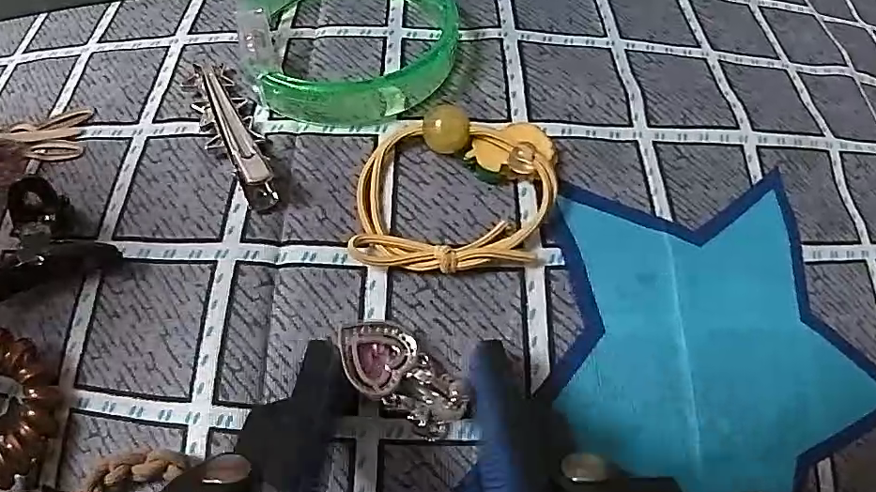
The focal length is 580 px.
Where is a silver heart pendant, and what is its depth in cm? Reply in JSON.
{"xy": [377, 352], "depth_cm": 12.7}
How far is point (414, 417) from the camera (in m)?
0.122
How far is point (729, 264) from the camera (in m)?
0.142
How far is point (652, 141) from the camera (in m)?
0.165
